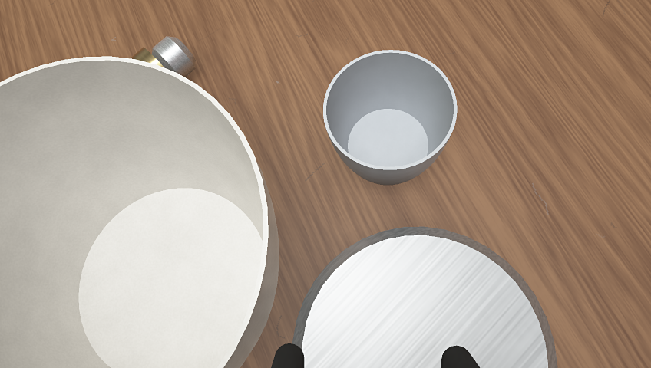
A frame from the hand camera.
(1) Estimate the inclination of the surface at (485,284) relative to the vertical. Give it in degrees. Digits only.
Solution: 90
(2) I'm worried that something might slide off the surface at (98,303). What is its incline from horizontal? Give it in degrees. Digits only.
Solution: 0
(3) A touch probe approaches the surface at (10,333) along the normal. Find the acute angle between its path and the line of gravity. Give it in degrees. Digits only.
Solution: 77
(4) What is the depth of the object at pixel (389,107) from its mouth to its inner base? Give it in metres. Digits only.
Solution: 0.035
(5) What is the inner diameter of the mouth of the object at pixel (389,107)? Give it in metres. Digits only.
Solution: 0.046
